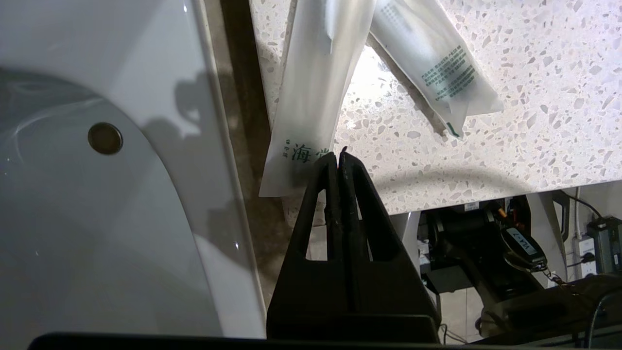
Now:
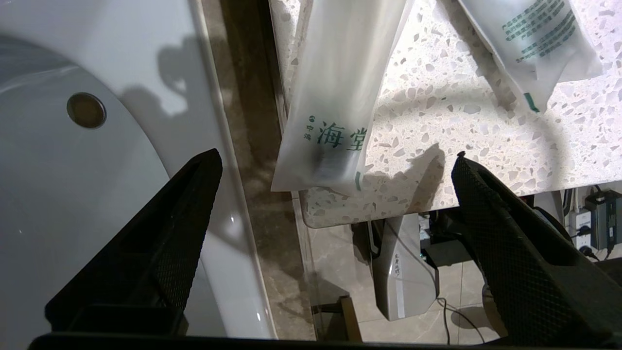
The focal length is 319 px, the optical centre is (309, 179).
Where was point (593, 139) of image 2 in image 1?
[513, 158]
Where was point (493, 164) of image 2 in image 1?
[435, 177]
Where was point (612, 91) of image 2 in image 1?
[521, 121]
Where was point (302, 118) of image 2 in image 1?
[281, 141]
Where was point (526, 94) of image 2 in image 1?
[447, 123]
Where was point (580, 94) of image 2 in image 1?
[497, 123]
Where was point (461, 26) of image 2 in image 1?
[399, 74]
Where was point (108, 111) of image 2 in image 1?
[124, 138]
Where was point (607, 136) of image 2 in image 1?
[523, 156]
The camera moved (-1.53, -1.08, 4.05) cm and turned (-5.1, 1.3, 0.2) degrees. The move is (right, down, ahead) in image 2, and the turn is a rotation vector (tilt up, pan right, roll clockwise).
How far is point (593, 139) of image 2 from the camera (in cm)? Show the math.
Match in image 1: (513, 158)
Lens distortion: small
Without the rotation = (513, 158) rotated by (5.1, -1.3, -0.2) degrees = (505, 129)
Shift in x = 505 - 593 = -88 px
Pixels from centre = 505 - 309 = 196 px
Depth = (focal length × move right - pixels from centre × move ahead) / shift = (319 × (-1.53) - 196 × 4.05) / (-88) = (-488.07 - 793.8) / (-88) = -1281.87 / (-88) = 14.6 cm
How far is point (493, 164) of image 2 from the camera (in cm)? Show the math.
Match in image 1: (435, 177)
Lens distortion: small
Without the rotation = (435, 177) rotated by (5.1, -1.3, -0.2) degrees = (427, 148)
Shift in x = 427 - 493 = -66 px
Pixels from centre = 427 - 309 = 118 px
Depth = (focal length × move right - pixels from centre × move ahead) / shift = (319 × (-1.53) - 118 × 4.05) / (-66) = (-488.07 - 477.9) / (-66) = -965.97 / (-66) = 14.6 cm
